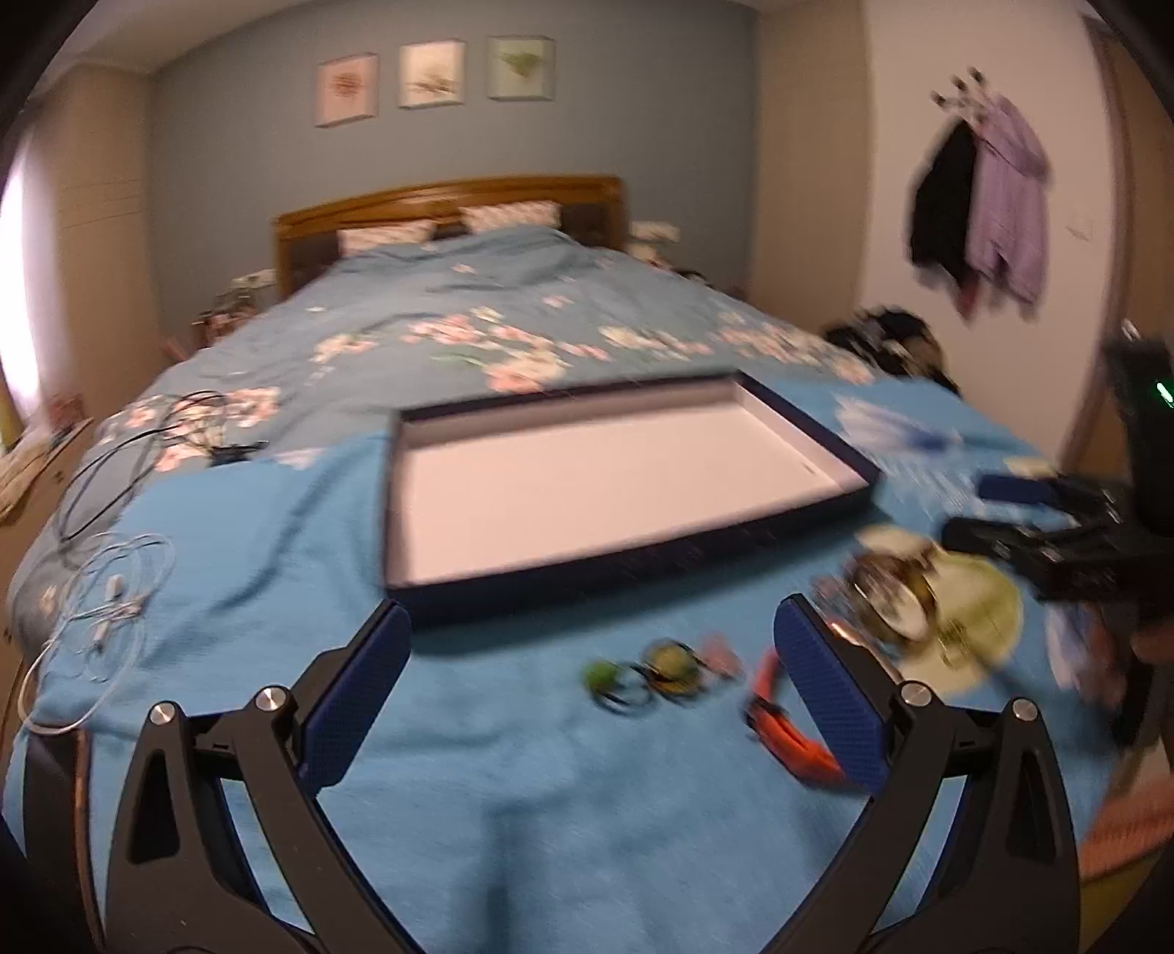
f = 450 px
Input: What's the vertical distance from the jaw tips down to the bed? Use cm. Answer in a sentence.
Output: I'd estimate 6 cm.
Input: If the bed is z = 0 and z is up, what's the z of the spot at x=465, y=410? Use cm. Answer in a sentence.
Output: Its height is 2 cm.
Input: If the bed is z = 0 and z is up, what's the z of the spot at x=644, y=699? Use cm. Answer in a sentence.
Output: It's 0 cm up.
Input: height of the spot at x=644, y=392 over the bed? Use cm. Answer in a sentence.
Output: Its height is 2 cm.
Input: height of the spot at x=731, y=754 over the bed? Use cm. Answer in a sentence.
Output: It's 0 cm up.
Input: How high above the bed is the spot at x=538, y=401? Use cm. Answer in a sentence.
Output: It's 2 cm up.
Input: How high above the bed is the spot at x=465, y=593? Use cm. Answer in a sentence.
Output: It's 2 cm up.
